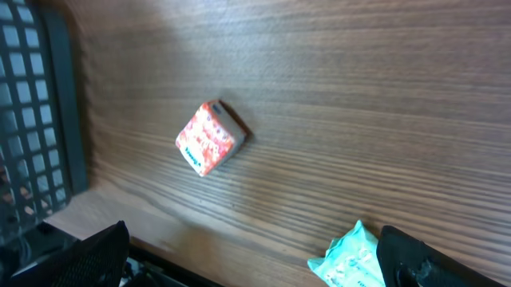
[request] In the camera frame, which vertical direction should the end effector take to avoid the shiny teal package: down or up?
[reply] up
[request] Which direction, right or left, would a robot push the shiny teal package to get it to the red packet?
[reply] left
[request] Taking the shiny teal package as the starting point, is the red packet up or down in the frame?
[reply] up
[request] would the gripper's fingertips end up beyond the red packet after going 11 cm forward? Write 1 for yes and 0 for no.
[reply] 0
